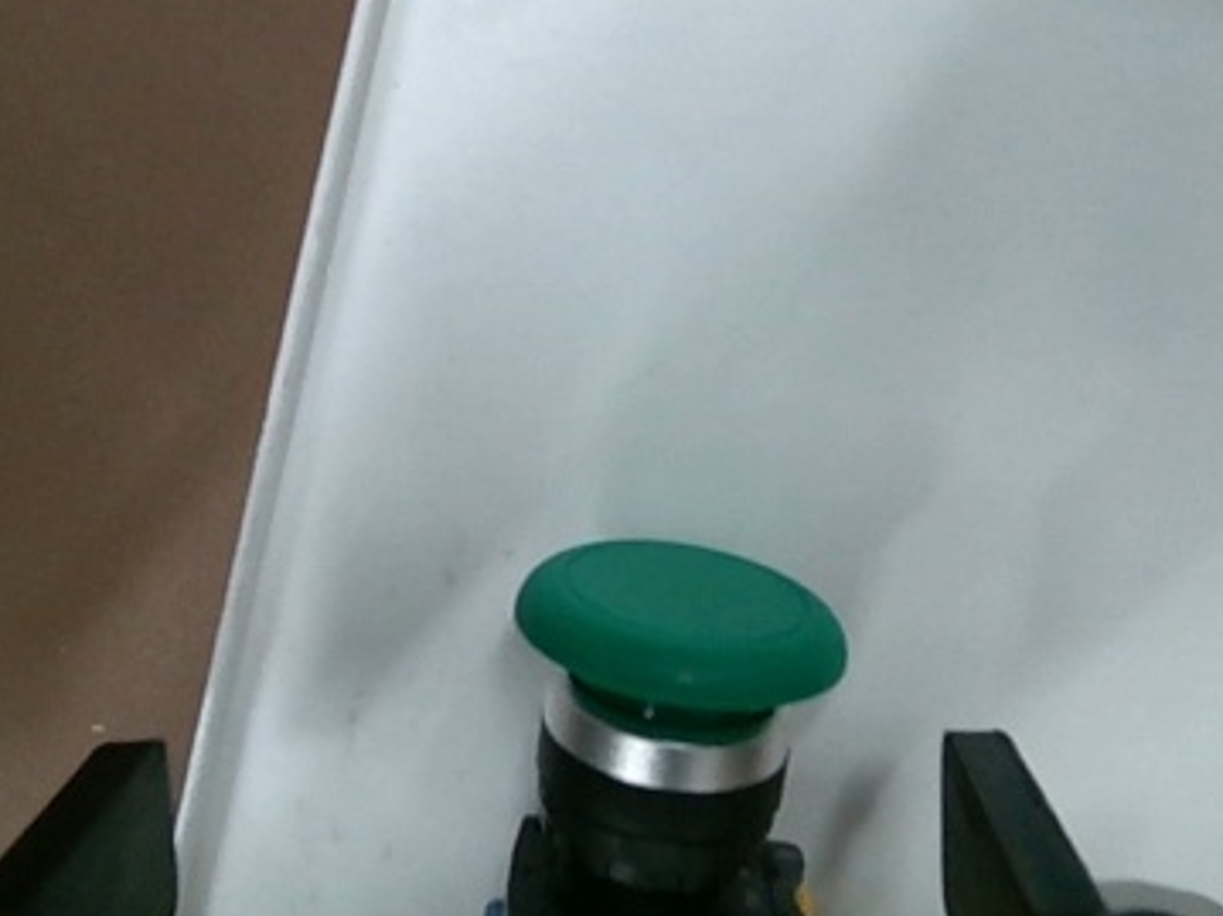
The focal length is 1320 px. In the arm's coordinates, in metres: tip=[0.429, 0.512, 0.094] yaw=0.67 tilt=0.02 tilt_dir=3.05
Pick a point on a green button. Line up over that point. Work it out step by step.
Green button: at (679, 641)
Spot straight below the gripper: (558, 764)
Gap right in the picture ≈ 0.015 m
Gap up in the picture ≈ 0.022 m
Picture right, in the arm's axes = (cos(yaw), sin(yaw)) = (cos(0.67), sin(0.67)) = (0.784, 0.621)
Picture up, in the arm's axes = (-sin(yaw), cos(yaw)) = (-0.621, 0.784)
Move = gap right × picture right + gap up × picture up = 0.015 × (0.784, 0.621) + 0.022 × (-0.621, 0.784) = (-0.002, 0.027) m
Target = tip + move = (0.429, 0.512) + (-0.002, 0.027) = (0.427, 0.539) m
Length of the move = √((-0.002)² + 0.027²) = 0.027 m
Lined up before the move (within 0.02 m)? 0.027 ≥ 0.02, so no
